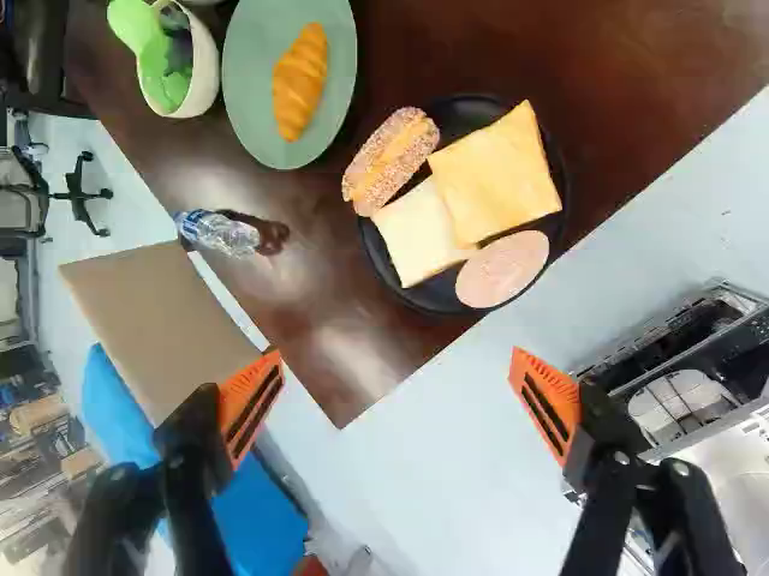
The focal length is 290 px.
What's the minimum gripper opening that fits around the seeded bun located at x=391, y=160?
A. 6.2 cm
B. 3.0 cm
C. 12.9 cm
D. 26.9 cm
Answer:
A
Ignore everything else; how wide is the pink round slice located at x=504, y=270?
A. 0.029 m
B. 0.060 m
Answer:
B
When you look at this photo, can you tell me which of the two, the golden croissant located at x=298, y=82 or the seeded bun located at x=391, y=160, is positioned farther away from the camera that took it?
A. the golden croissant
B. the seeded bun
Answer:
A
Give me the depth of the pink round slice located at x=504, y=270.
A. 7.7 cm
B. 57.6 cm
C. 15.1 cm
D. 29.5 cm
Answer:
D
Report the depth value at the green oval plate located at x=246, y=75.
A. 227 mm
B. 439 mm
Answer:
B
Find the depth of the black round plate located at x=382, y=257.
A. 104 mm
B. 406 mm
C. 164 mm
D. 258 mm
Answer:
B
